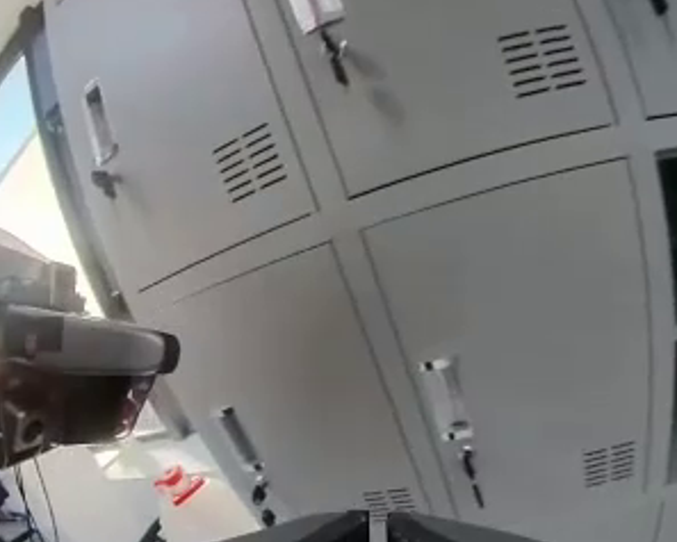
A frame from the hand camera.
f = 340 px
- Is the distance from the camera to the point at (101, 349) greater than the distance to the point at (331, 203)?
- No.
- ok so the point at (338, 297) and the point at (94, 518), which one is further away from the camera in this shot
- The point at (94, 518).
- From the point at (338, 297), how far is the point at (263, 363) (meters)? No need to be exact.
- Roughly 0.12 m.
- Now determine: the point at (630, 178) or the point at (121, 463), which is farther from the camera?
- The point at (121, 463).
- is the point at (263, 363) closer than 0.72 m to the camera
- Yes.
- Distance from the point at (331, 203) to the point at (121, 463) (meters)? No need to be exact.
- Roughly 1.62 m.
